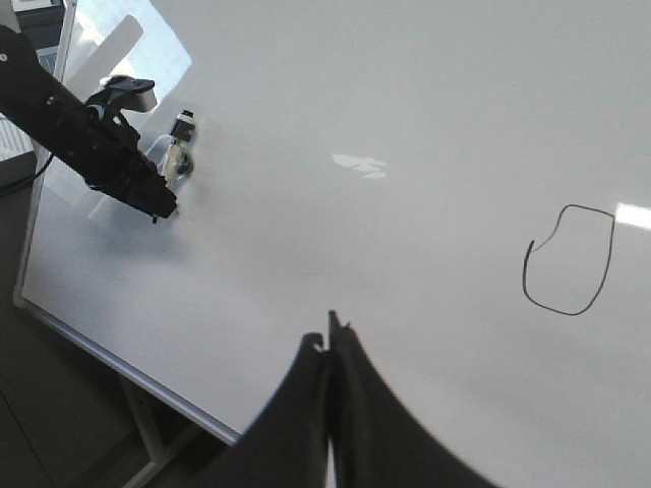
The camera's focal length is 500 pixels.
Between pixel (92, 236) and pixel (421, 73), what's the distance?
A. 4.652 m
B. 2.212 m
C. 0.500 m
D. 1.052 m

C. 0.500 m

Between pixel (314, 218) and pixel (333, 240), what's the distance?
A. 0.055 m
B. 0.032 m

B. 0.032 m

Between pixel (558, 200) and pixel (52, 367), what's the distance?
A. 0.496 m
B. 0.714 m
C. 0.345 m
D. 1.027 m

D. 1.027 m

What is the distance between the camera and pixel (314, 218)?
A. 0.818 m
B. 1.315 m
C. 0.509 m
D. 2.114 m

C. 0.509 m

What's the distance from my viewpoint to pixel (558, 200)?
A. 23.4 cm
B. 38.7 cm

B. 38.7 cm

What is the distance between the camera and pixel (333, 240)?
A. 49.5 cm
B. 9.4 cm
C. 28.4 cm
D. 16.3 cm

A. 49.5 cm

